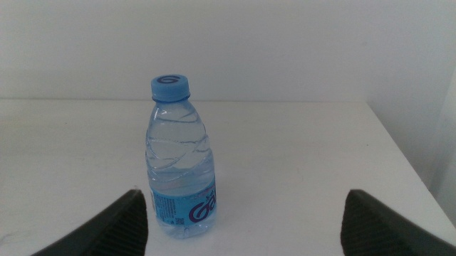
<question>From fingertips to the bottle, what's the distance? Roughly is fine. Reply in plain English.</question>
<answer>I'd put it at 172 millimeters.</answer>
